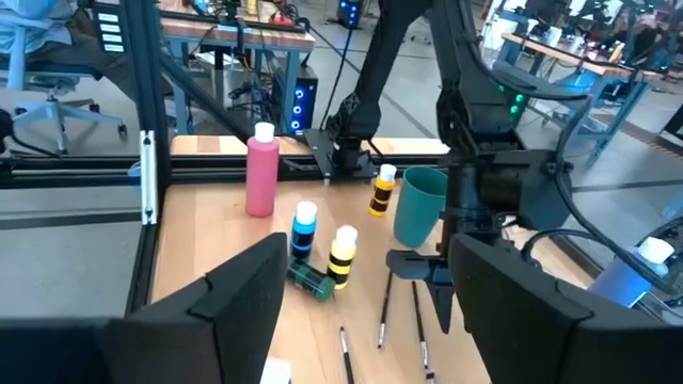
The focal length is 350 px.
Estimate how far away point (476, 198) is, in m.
0.382
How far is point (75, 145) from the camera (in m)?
2.091
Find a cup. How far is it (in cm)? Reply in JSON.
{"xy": [425, 180], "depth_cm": 59.4}
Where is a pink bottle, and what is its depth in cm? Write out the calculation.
Pixel: (261, 144)
Opposite edges: (246, 169), (276, 169)
Size in pixels = 276 - 246 = 30 px
Real size ≈ 4.7 cm
Depth = focal length * real size / size in pixels = 350 * 4.7 / 30 = 54.8 cm
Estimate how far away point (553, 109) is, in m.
3.657
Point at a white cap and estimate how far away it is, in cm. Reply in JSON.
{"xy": [655, 250], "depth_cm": 43.8}
